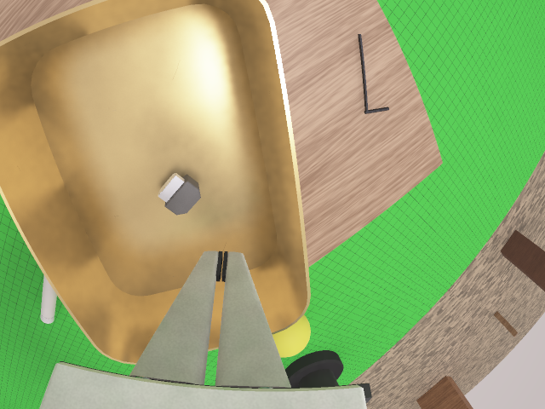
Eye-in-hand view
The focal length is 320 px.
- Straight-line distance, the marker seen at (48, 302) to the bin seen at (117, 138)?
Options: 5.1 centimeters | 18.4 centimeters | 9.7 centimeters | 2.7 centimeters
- 18.4 centimeters
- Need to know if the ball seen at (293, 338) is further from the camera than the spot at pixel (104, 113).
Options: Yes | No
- Yes
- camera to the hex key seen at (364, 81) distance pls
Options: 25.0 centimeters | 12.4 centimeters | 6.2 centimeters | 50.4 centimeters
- 25.0 centimeters
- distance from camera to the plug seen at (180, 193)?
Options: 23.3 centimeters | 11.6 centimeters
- 23.3 centimeters
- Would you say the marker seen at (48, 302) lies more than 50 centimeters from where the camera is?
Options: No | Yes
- No
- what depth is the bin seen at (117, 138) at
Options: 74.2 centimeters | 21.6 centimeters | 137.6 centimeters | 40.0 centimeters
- 21.6 centimeters
